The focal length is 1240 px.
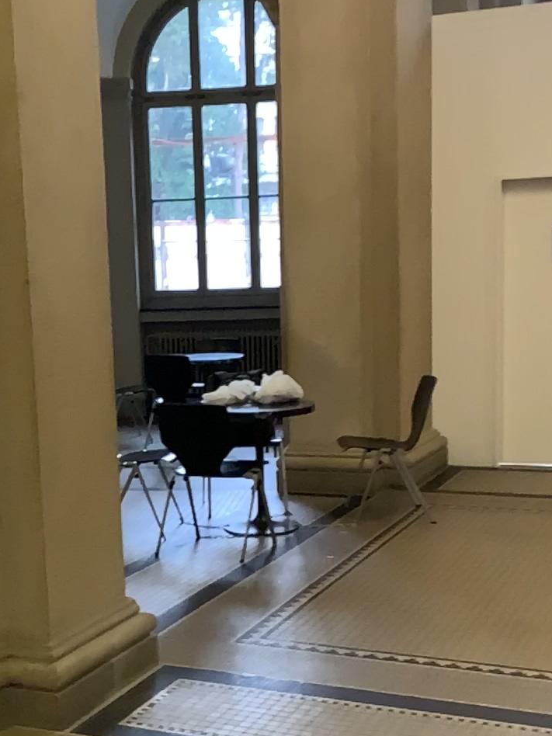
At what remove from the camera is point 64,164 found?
4.24 m

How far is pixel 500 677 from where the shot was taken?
14.5ft

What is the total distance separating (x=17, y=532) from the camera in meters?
4.10

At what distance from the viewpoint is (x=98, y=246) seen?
446 centimetres

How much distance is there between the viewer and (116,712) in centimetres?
418

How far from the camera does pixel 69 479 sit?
428cm
